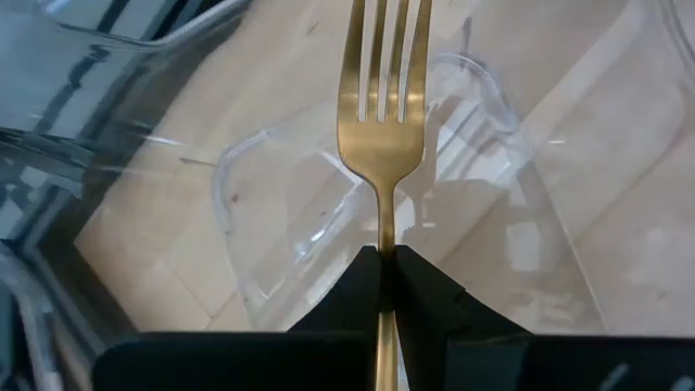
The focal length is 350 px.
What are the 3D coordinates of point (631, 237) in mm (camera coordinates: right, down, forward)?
(102, 14, 126)

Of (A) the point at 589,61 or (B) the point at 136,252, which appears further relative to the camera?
(B) the point at 136,252

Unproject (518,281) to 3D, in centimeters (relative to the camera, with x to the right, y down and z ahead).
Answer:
(6.6, 3.2, 13.7)

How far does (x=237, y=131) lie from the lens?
0.573 ft

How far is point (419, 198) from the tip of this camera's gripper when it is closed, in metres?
0.047

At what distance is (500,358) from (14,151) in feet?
0.789

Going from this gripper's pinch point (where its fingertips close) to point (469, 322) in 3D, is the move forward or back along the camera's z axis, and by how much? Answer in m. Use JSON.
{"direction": "back", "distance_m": 0.048}

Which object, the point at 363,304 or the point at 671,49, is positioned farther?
the point at 671,49

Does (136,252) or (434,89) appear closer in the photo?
(434,89)

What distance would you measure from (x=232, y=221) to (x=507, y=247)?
12.6cm

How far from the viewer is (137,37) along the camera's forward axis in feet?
0.584

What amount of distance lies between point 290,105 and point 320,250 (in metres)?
0.069

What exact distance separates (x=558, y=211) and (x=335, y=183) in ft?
0.298

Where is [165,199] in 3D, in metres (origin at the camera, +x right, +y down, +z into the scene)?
(-0.099, 0.000, 0.187)

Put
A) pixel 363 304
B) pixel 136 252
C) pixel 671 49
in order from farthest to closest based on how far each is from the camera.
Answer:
pixel 136 252 > pixel 671 49 > pixel 363 304

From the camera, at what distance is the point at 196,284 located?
180 mm

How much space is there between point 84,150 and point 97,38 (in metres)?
0.062

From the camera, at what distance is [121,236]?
7.69 inches

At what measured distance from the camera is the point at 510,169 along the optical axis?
0.138 metres

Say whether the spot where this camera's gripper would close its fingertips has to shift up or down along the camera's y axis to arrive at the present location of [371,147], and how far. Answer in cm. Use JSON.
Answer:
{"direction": "up", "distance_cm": 3.5}

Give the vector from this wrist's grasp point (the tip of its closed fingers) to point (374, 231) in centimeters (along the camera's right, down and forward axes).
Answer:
(0.0, -0.5, 4.2)

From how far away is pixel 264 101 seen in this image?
0.170 meters

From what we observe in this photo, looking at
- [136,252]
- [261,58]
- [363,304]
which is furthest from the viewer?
[136,252]

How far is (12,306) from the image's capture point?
0.189 meters

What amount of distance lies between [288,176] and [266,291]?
0.056 metres

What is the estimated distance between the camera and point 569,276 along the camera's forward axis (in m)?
0.132

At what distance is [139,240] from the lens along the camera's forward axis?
19.1 cm
